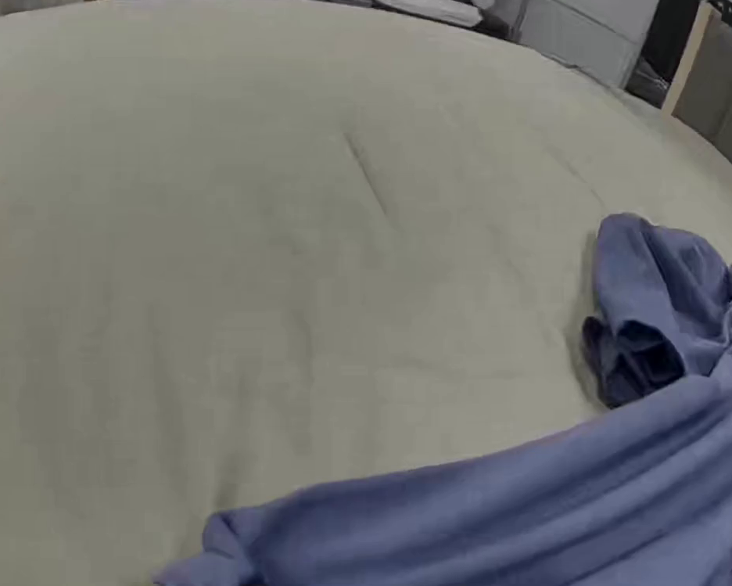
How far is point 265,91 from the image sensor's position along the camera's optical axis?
1.077ft

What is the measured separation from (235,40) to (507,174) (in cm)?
32.1

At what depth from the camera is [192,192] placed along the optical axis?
213mm

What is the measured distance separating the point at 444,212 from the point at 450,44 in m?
0.533

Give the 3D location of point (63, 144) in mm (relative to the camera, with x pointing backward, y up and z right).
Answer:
(-229, 105, -179)

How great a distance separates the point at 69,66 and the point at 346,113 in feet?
0.899

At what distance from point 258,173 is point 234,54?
242 mm

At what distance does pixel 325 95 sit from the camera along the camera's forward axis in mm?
343

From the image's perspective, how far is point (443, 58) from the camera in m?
0.547

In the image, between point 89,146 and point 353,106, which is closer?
point 89,146

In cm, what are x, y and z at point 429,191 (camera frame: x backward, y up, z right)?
(-26.4, 6.0, 3.9)

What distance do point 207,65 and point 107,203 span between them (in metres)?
0.234

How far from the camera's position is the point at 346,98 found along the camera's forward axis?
0.346 m

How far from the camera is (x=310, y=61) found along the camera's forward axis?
410 millimetres

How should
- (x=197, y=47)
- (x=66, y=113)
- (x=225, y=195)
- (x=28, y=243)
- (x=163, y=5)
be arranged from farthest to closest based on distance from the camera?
(x=163, y=5), (x=197, y=47), (x=66, y=113), (x=225, y=195), (x=28, y=243)

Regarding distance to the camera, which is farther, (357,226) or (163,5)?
(163,5)

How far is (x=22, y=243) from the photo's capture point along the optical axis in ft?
0.535

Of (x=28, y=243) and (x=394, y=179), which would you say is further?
(x=394, y=179)

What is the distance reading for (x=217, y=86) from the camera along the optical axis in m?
0.323

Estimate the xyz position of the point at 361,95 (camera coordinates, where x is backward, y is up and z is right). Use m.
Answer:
(-0.361, 0.166, 0.006)

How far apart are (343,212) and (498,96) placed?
0.348 m

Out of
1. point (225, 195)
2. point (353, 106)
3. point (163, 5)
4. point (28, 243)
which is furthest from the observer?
point (163, 5)

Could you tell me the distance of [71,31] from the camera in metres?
0.442
